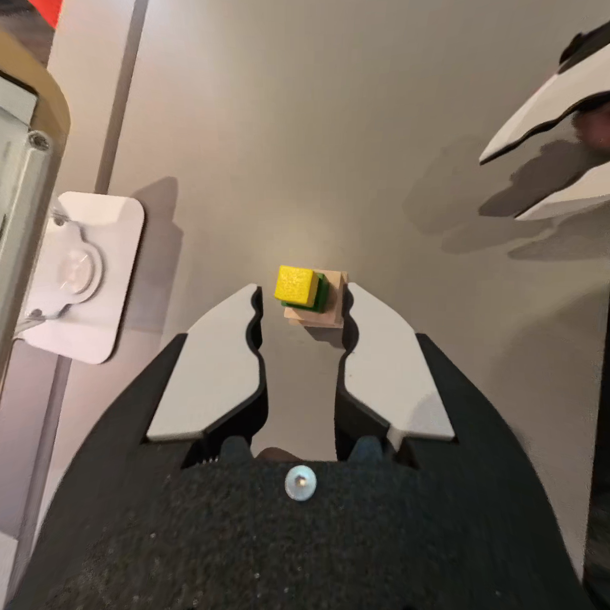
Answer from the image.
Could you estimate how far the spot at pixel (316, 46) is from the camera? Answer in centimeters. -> It's roughly 30.7 centimeters from the lens.
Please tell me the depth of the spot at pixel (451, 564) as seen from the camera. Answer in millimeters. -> It's 40 millimeters away.
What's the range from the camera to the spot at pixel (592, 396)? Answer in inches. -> Estimated at 8.5 inches.
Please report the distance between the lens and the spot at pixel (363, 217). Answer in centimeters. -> About 27.6 centimeters from the camera.
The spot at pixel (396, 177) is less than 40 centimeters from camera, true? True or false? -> True
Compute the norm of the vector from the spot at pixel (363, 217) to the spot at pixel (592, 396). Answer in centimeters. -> I get 25.5 centimeters.
